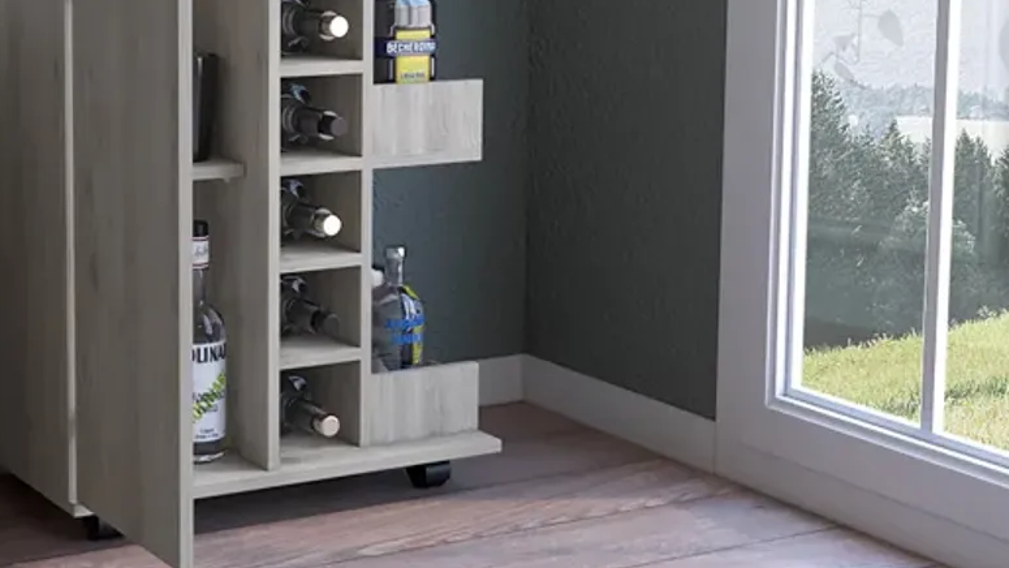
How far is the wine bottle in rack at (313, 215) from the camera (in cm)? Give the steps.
Edges: (280, 221), (342, 221)
Actual span ≈ 8.5 cm
Span in the image = 342 − 280 = 62 px
Focal length ≈ 2060 px
Depth = focal length × actual span / span in the image = 2060 × 8.5 / 62 = 282.4 cm
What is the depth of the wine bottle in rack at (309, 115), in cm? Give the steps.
Edges: (286, 80), (286, 148)
Actual span ≈ 9.3 cm
Span in the image = 148 − 80 = 68 px
Depth = focal length × actual span / span in the image = 2060 × 9.3 / 68 = 281.7 cm
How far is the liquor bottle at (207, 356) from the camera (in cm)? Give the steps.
Edges: (207, 222), (205, 461)
Actual span ≈ 31.4 cm
Span in the image = √((207 − 205)² + (461 − 222)²) = 239 px
Depth = focal length × actual span / span in the image = 2060 × 31.4 / 239 = 270.6 cm
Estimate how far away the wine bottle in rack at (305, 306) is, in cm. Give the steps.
Edges: (299, 276), (299, 335)
Actual span ≈ 8.3 cm
Span in the image = 335 − 276 = 59 px
Depth = focal length × actual span / span in the image = 2060 × 8.3 / 59 = 289.8 cm
